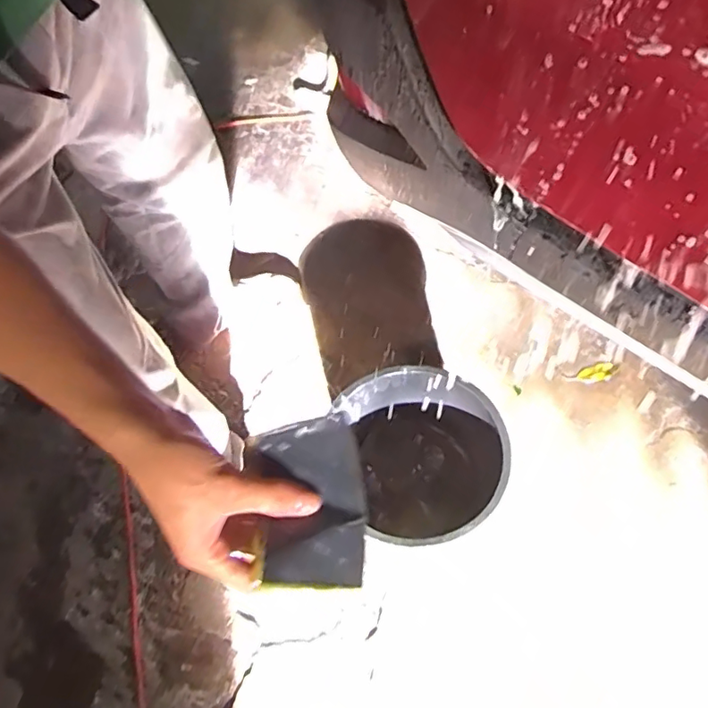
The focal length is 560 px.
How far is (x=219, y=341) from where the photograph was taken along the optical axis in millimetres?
1117

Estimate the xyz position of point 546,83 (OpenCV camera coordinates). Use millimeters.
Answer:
(135, -189, 390)

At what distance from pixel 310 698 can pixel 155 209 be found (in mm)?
757

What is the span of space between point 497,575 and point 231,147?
3.562ft

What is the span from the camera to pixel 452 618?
3.106 feet

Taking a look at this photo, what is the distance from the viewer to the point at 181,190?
1254 millimetres

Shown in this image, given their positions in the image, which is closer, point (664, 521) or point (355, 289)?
point (664, 521)

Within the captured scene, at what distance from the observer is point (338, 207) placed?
1.23m

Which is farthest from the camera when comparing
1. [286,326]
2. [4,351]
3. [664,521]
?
[286,326]

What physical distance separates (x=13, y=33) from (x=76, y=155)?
0.807ft

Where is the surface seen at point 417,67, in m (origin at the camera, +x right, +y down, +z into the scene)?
(0.056, -0.253, 0.491)

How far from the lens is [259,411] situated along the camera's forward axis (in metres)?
1.02

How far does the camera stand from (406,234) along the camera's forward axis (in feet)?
3.90

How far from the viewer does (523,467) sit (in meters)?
1.03

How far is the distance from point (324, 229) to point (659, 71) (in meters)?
0.92

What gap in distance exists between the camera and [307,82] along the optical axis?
1368mm

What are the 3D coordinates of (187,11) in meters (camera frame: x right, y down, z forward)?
(-0.498, -1.025, 1.666)

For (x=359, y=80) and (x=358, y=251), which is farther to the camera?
(x=358, y=251)

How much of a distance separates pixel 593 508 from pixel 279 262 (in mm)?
762

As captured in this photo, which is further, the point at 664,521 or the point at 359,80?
the point at 664,521

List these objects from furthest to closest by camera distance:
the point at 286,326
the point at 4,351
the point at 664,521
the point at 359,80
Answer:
the point at 286,326
the point at 664,521
the point at 359,80
the point at 4,351

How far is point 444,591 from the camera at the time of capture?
98.1 cm

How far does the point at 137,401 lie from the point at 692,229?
1.263 feet
